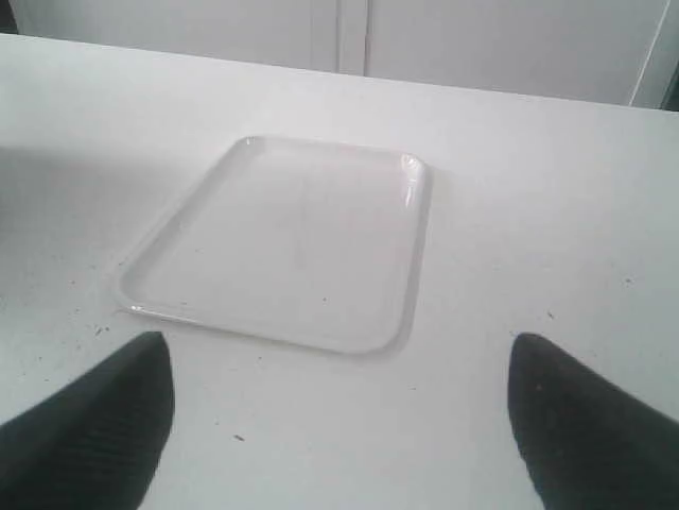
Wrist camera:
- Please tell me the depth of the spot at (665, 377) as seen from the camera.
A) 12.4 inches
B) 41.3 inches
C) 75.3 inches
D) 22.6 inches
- A
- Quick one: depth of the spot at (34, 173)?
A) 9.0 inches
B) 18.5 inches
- B
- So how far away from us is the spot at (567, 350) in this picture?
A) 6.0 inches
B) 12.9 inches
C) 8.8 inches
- B
